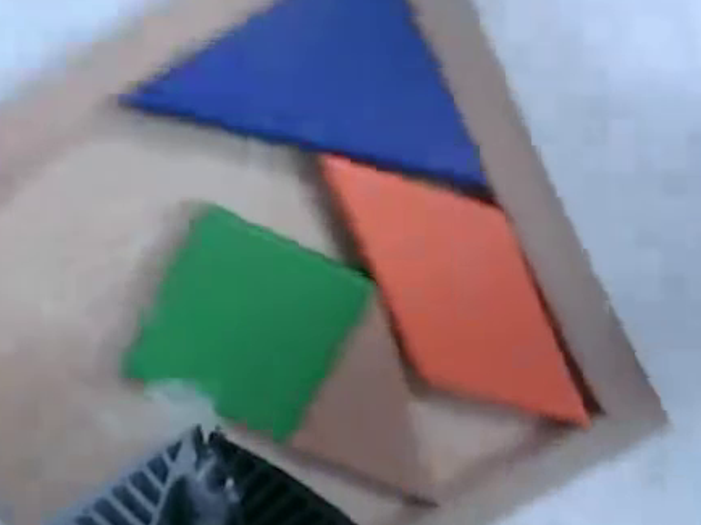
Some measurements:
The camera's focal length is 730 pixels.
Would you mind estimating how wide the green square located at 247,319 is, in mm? My estimate is 36 mm.
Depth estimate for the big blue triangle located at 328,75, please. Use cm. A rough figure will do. The depth is 12 cm.
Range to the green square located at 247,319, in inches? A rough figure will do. The camera is 5 in from the green square located at 247,319.
